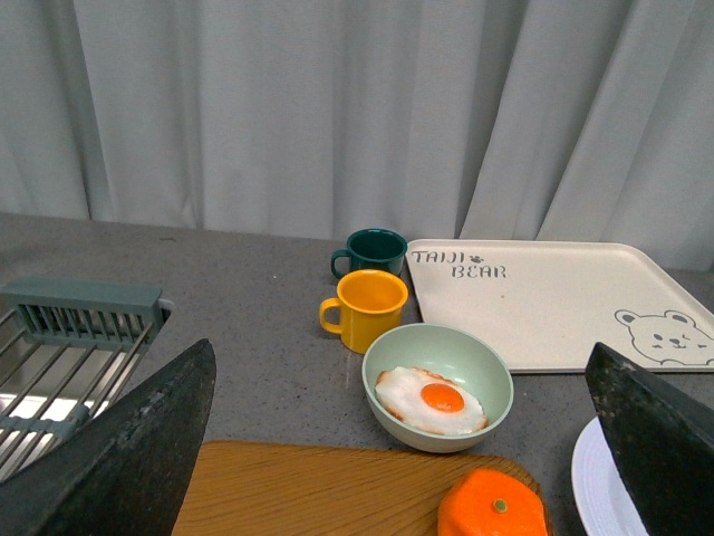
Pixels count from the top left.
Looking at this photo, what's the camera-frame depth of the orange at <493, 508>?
Looking through the camera, the orange at <493, 508> is about 11.1 inches away.

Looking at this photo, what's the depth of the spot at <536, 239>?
Looking through the camera, the spot at <536, 239> is about 27.7 inches away.

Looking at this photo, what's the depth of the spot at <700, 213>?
Looking through the camera, the spot at <700, 213> is about 25.5 inches away.

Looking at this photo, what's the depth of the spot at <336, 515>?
Looking through the camera, the spot at <336, 515> is about 13.1 inches away.

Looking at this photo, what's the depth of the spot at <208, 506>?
Looking through the camera, the spot at <208, 506> is about 13.2 inches away.

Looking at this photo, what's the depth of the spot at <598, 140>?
Looking through the camera, the spot at <598, 140> is about 23.3 inches away.

